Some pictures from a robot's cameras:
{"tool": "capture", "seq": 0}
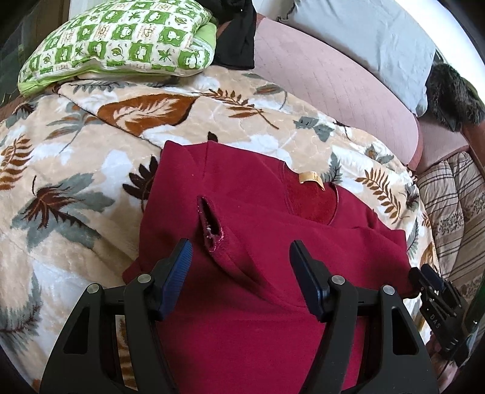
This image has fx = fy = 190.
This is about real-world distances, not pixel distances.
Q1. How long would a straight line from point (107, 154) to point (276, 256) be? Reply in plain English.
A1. My estimate is 23.6 cm.

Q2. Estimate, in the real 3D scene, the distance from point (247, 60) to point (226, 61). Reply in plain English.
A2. About 4.5 cm, straight-line.

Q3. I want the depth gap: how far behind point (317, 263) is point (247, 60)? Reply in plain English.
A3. Something like 23.9 cm.

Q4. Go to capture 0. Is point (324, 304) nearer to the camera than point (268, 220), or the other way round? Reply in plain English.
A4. Point (324, 304), it seems.

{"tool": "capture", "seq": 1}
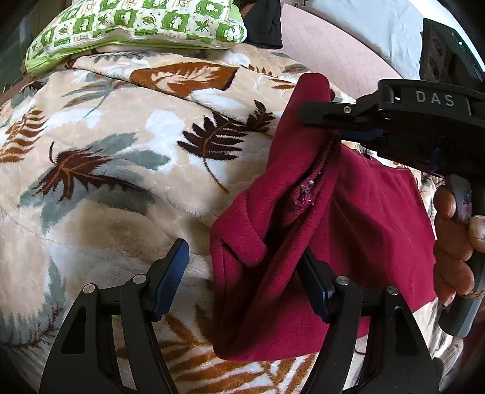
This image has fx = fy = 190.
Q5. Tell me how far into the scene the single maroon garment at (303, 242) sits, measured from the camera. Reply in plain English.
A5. Estimated at 9.1 cm.

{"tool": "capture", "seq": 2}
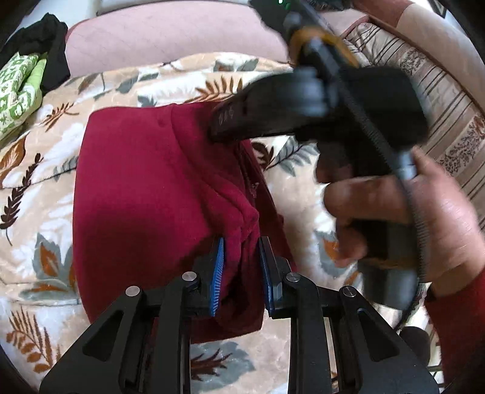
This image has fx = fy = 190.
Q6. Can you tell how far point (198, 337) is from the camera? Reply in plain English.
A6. It's 9.8 cm away.

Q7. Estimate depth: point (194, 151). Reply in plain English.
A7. I'd estimate 14.5 cm.

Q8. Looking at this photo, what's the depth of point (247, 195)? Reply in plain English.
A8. Roughly 14.4 cm from the viewpoint.

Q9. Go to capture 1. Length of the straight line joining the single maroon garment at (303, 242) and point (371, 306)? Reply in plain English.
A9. Best guess: 4.9 cm.

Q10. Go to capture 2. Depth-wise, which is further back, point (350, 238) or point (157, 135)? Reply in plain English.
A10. It's point (157, 135).

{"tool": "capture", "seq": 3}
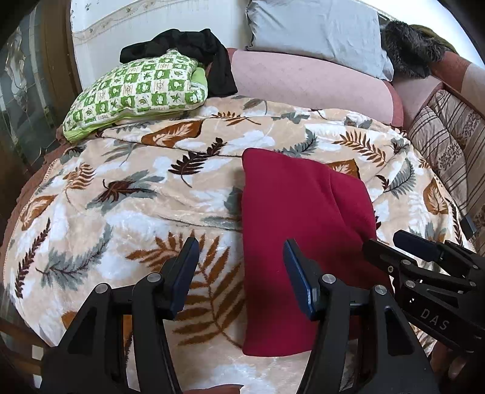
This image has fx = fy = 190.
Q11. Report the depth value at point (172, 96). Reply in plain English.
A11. I'd estimate 41.9 cm.

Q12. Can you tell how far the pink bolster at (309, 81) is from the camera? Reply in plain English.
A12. 49.1 cm or so.

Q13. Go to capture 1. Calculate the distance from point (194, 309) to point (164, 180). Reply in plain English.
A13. I'd say 9.7 cm.

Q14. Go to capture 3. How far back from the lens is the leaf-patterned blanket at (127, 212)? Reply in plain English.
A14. I'd estimate 25.3 cm.

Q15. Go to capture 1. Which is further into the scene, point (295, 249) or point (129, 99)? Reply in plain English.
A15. It would be point (129, 99).

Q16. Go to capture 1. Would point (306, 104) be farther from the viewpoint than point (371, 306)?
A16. Yes

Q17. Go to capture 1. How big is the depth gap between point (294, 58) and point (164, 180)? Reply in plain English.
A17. It's 19.5 cm farther away.

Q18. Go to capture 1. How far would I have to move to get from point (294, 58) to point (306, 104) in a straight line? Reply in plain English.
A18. The distance is about 35.1 cm.

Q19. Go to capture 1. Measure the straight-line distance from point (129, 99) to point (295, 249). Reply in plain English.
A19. Around 24.3 cm.

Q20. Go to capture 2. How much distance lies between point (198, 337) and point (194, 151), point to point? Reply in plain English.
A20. 14.0 cm or so.

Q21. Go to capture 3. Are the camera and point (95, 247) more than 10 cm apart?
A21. Yes

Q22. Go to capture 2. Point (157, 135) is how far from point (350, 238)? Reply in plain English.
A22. They're about 17.0 cm apart.

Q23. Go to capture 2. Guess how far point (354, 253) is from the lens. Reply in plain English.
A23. I'd estimate 8.7 cm.

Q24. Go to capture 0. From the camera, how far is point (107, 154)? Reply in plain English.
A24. Estimated at 19.2 cm.

